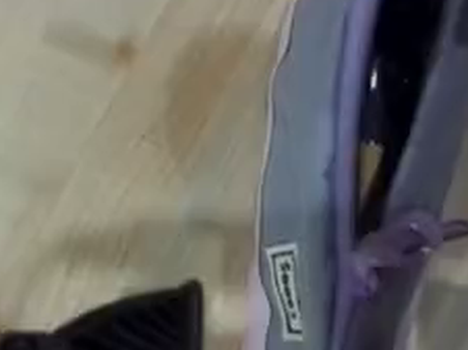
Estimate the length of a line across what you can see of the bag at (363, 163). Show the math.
Real size ~ 7.5 cm
Edge pixels: (266, 154), (454, 172)
Apparent size = sqrt((454 - 266)**2 + (172 - 154)**2) = 189 px
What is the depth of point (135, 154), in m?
0.37
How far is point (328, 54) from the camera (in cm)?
27.6
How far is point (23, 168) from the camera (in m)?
0.37
